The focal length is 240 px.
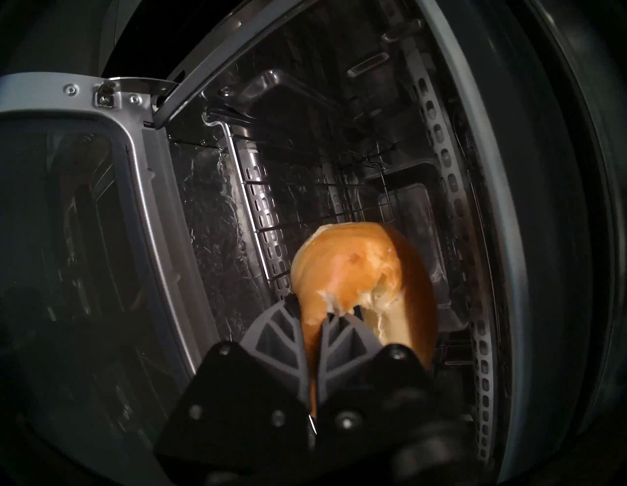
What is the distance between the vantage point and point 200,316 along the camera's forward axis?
135 mm

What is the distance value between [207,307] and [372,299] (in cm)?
9.6

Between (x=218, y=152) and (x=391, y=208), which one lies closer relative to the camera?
(x=218, y=152)

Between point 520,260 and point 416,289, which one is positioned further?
point 416,289

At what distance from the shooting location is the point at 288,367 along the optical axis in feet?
0.239

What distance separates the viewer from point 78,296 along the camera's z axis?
0.131 metres

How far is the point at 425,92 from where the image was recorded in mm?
120

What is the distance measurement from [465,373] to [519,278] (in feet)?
1.118

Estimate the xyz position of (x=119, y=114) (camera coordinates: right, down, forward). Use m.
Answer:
(-0.109, -0.070, 0.116)

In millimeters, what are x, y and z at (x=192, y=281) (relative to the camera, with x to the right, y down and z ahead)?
(-69, 26, 135)

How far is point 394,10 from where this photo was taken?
0.288ft

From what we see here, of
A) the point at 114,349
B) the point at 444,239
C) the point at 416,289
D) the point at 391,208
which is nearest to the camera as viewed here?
the point at 416,289

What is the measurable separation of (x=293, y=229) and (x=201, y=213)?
0.092 meters

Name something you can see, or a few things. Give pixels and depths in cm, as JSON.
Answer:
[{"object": "rack", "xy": [356, 189], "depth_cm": 36.5}]

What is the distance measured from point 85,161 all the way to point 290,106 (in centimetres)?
13.2

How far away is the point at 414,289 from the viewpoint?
4.55 inches

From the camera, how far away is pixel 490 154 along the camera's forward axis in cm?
6.2

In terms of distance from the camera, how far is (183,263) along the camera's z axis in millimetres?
134
